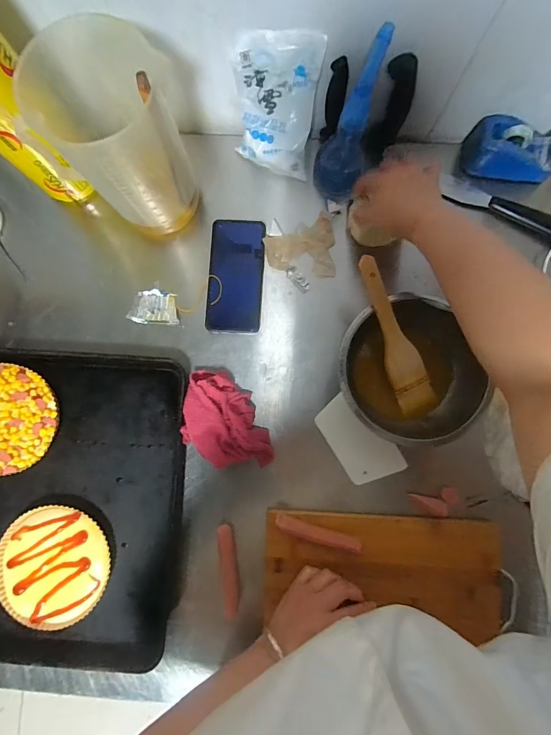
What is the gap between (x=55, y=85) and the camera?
1.227ft

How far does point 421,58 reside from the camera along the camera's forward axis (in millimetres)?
434

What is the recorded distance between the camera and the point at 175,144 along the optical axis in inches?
16.13

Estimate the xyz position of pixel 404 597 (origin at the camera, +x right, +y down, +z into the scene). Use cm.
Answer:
(16.0, 28.6, 44.2)

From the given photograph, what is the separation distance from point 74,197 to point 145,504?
0.453 m

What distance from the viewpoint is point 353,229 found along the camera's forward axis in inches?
19.66

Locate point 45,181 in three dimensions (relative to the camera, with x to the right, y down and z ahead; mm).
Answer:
(-312, -252, 482)

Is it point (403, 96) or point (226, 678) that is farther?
point (403, 96)

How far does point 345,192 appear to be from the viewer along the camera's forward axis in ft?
1.712

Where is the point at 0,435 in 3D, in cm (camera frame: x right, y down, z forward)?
(-36.9, 9.2, 47.9)

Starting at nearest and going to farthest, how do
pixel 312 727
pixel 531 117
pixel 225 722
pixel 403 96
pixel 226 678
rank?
pixel 312 727
pixel 225 722
pixel 226 678
pixel 403 96
pixel 531 117

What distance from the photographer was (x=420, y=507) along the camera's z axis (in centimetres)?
46.2

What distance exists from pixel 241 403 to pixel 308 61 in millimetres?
414

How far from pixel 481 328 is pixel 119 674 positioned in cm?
61.0

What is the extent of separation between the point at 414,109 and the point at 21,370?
643 millimetres

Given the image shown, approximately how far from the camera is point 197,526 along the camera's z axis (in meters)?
0.498

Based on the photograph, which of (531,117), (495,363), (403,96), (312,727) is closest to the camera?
(312,727)

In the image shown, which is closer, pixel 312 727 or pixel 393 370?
pixel 312 727

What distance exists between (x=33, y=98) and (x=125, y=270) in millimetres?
393

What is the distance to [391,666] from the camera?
0.240 m

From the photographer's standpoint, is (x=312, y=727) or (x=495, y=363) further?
(x=495, y=363)

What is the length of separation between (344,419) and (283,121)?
40.6 cm

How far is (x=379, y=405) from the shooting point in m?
0.478
